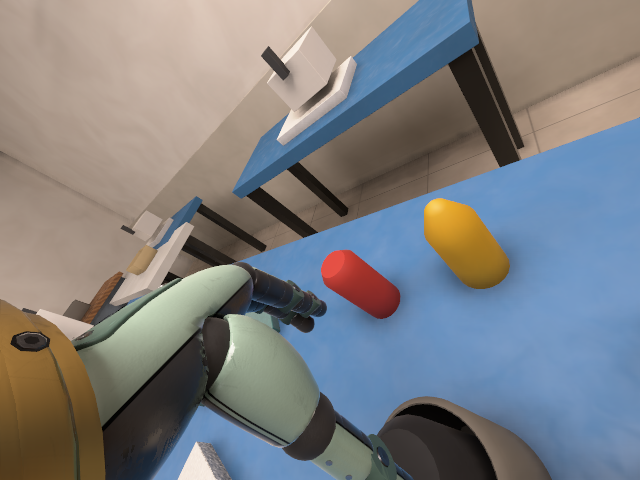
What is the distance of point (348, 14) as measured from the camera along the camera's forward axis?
120.5 centimetres

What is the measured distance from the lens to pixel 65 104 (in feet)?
7.204

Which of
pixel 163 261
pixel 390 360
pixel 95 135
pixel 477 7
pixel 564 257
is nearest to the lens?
pixel 564 257

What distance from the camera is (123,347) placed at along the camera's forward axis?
0.054 m

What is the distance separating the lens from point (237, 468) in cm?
41.5

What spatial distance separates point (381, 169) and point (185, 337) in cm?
194.3

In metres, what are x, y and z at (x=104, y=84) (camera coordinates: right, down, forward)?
(-1.531, -1.105, 1.948)

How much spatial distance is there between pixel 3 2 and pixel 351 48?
2.101m

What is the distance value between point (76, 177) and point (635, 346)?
4241 mm

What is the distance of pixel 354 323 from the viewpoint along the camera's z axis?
15.99 inches

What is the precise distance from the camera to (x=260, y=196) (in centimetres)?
144.1

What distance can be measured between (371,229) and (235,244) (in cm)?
298.4

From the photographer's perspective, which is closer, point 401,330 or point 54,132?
point 401,330

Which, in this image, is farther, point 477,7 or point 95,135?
point 95,135

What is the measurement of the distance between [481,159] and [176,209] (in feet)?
9.379

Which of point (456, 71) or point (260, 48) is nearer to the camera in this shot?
point (456, 71)

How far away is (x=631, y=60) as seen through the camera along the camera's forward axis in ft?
3.673

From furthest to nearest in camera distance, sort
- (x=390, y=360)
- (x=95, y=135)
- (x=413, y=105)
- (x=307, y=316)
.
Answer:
1. (x=95, y=135)
2. (x=413, y=105)
3. (x=390, y=360)
4. (x=307, y=316)

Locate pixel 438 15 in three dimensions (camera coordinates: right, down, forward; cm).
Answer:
(33.9, -64.3, 78.5)

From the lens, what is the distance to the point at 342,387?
0.363 metres

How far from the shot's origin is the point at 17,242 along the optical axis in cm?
292.4

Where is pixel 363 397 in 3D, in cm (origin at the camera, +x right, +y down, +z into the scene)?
(5.3, 19.3, 33.6)

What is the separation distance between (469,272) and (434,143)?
156.6 cm
